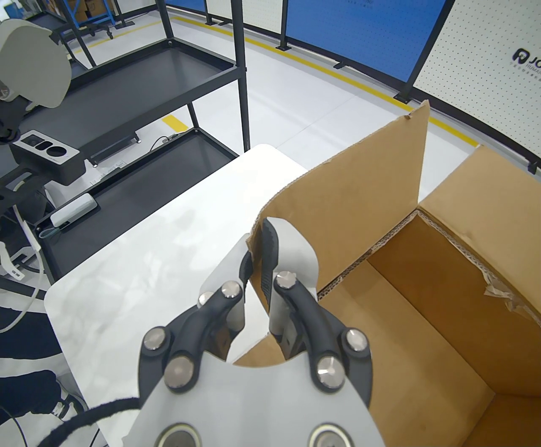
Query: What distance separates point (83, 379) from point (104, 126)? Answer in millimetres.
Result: 476 millimetres
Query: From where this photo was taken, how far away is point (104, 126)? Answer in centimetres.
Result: 42.3 centimetres
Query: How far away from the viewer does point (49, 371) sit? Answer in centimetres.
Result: 70.8 centimetres
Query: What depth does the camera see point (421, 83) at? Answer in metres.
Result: 1.639 metres
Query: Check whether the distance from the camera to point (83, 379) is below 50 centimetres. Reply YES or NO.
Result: YES
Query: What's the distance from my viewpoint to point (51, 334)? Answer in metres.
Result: 0.688 metres
